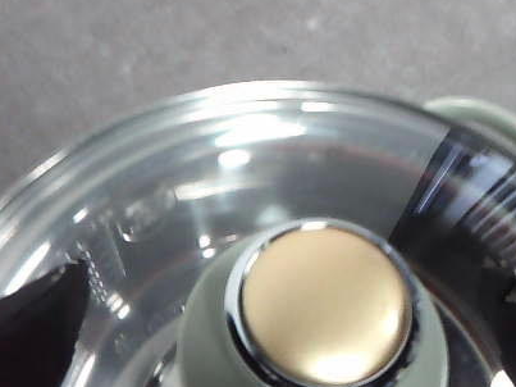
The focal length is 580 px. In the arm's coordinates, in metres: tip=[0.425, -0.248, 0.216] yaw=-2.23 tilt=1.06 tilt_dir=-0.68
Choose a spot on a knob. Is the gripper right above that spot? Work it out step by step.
Knob: at (315, 341)
Going straight down, the gripper lands at: (285, 290)
Offset right in the image ≈ 0.007 m
Offset up in the image ≈ -0.012 m
Image right, in the arm's axes = (cos(yaw), sin(yaw)) = (cos(-2.23), sin(-2.23)) = (-0.612, -0.790)
Image up, in the arm's axes = (-sin(yaw), cos(yaw)) = (0.790, -0.612)
Move = offset right × image right + offset up × image up = 0.007 × (-0.612, -0.790) + (-0.012) × (0.790, -0.612) = (-0.014, 0.002) m
Goal = tip + move = (0.425, -0.248) + (-0.014, 0.002) = (0.411, -0.246) m
Length of the move = √((-0.014)² + 0.002²) = 0.014 m
Lined up (within 0.02 m)? 0.014 < 0.02, so yes
